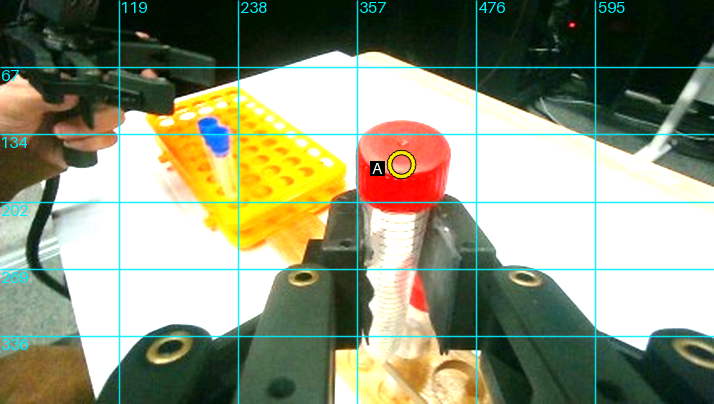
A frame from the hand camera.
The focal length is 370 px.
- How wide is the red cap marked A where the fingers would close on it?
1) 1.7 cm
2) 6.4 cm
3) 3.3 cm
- 1)
